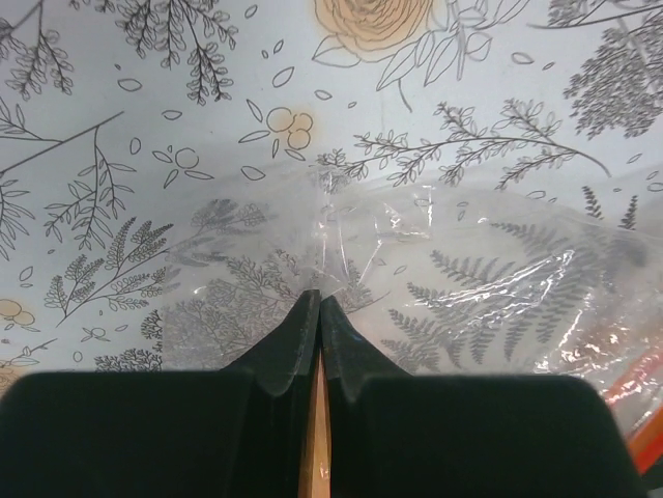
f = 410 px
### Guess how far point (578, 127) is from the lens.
Point (578, 127) sits about 0.16 m away.

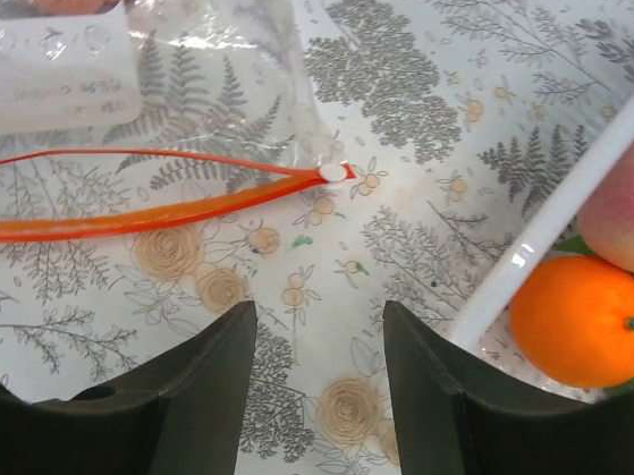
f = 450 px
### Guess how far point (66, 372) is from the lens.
Point (66, 372) sits about 0.25 m away.

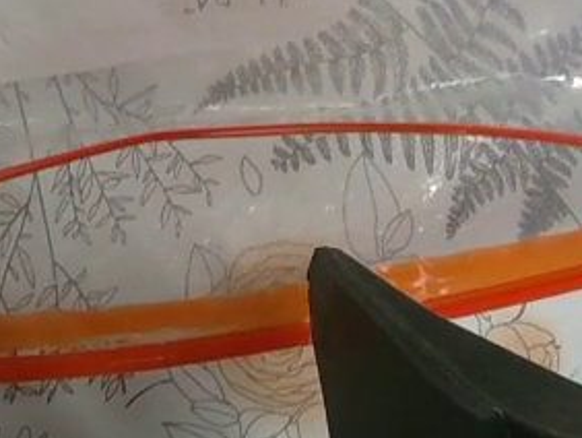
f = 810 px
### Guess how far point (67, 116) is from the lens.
Point (67, 116) sits about 0.18 m away.

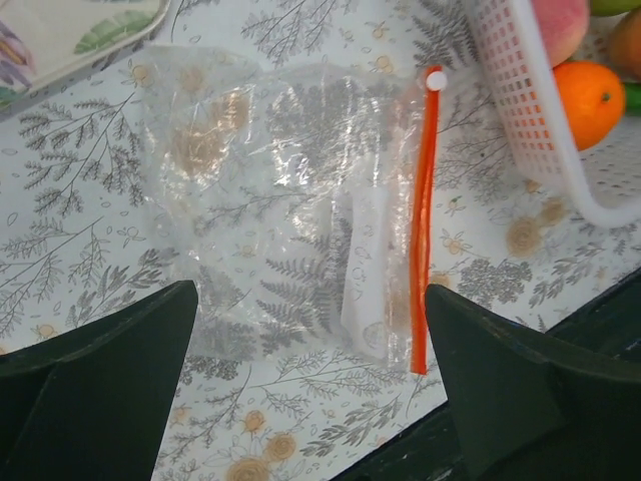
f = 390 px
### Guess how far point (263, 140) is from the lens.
Point (263, 140) sits about 0.33 m away.

